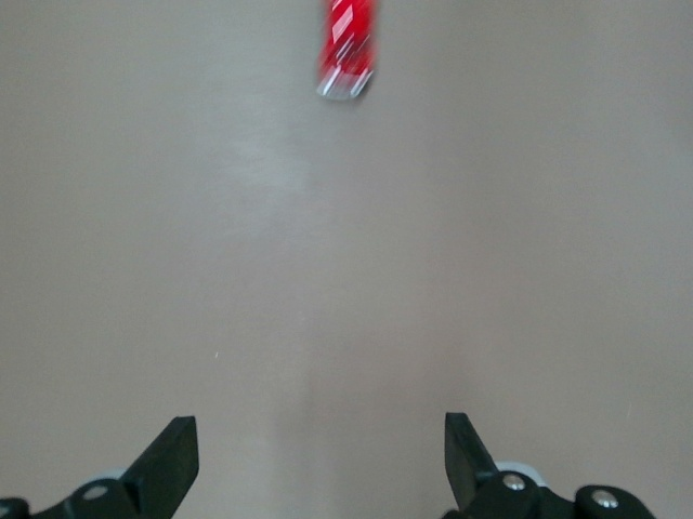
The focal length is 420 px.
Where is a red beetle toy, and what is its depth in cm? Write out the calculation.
Position in the image: (348, 50)
Endpoints: (322, 47), (375, 51)
Apparent size = sqrt((375 - 322)^2 + (51 - 47)^2) = 53 px
True size ≈ 5.0 cm
Depth = focal length * true size / apparent size = 420 * 5.0 / 53 = 39.6 cm
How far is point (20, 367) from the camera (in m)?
0.34
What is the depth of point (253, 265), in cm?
36.8
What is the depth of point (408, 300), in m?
0.38
